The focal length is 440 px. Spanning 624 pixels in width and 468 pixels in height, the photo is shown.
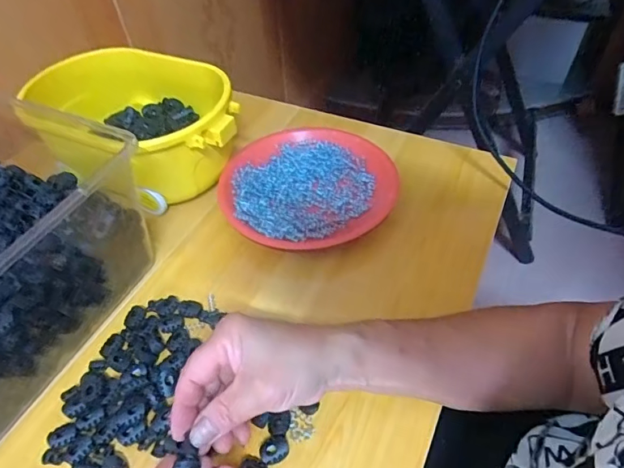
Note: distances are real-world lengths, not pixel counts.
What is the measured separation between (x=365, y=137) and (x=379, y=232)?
0.135 m

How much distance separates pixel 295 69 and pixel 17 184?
2.681 ft

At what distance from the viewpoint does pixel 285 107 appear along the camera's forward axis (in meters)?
0.645

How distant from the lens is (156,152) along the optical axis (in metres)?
0.439

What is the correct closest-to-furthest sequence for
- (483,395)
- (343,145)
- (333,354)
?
(333,354)
(483,395)
(343,145)

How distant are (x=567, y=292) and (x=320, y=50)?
794mm

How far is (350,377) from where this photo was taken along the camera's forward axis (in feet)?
1.003

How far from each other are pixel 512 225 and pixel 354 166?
588 mm

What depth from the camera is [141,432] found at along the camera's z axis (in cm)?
34.0

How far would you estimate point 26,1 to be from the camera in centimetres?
56.8

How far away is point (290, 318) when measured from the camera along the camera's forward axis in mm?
416

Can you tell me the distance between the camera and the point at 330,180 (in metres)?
0.516

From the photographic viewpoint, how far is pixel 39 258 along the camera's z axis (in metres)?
0.349

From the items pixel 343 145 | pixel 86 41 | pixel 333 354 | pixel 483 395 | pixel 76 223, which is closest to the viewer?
pixel 333 354

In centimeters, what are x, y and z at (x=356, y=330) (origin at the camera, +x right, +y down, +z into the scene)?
(3.1, 6.7, 30.7)

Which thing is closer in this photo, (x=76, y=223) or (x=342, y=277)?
(x=76, y=223)

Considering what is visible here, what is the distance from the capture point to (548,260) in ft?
3.297

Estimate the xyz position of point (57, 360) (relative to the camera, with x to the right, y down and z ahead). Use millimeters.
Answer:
(-217, 108, 379)

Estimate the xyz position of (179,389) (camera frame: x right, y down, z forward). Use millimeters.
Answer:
(-84, 99, 283)

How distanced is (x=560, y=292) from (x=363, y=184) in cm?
74.0

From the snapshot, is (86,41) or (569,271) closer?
(86,41)
